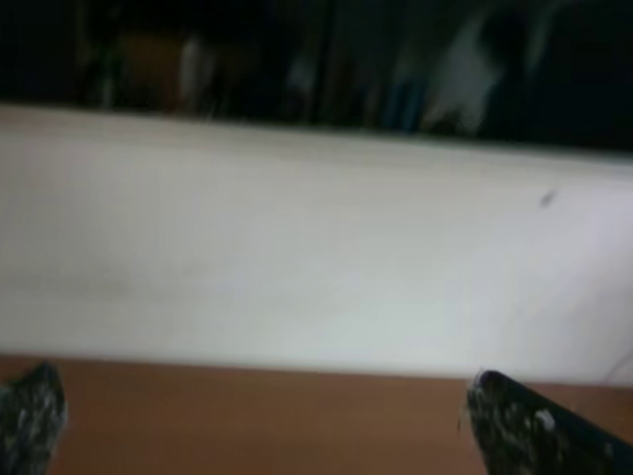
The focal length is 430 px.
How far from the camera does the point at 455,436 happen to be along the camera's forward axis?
63.4cm

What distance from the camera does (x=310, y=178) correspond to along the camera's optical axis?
2.033 ft

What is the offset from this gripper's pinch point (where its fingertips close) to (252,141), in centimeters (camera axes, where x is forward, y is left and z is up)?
(49.9, 8.1, 16.8)

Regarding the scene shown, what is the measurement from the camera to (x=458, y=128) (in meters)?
0.72

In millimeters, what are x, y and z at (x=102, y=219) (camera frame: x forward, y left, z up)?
(600, 315, 26)

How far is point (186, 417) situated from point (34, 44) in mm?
589

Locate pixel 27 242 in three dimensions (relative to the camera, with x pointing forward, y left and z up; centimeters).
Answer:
(59.7, 43.1, -0.7)

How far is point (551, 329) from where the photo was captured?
2.525 ft

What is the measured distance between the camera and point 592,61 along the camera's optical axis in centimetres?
71.9

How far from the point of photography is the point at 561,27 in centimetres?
69.3

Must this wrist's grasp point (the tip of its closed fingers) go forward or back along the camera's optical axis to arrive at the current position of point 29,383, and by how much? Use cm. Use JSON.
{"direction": "back", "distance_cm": 1.8}

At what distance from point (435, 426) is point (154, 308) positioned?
0.46m

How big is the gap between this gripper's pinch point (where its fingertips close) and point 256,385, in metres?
0.61

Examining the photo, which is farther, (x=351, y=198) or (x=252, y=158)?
(x=351, y=198)

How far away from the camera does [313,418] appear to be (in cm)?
62.1

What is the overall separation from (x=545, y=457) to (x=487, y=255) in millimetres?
663

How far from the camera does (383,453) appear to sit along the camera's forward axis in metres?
0.58

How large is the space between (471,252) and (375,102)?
281 millimetres

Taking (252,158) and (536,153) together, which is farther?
(536,153)

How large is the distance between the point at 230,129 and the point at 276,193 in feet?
0.36

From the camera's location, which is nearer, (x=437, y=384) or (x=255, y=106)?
(x=255, y=106)

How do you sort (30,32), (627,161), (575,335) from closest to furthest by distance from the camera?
(30,32) < (627,161) < (575,335)

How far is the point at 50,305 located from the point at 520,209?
0.74m

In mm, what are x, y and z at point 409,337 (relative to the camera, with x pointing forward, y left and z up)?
(739, -155, -168)

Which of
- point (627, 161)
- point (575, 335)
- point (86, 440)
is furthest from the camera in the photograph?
point (575, 335)

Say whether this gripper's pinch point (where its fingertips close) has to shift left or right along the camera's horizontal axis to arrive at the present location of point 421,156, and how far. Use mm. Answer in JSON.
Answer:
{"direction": "right", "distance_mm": 159}

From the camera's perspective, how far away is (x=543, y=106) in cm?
73.1
